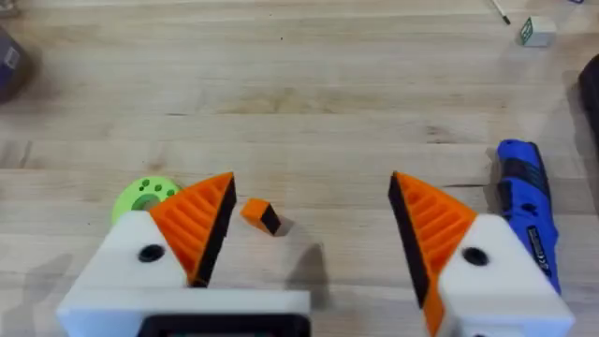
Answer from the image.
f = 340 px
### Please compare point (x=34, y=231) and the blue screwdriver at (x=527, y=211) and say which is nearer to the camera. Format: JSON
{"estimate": "blue screwdriver at (x=527, y=211)"}

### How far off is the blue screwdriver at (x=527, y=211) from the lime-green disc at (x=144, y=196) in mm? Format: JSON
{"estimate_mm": 452}

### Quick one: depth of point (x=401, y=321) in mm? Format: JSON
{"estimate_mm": 371}

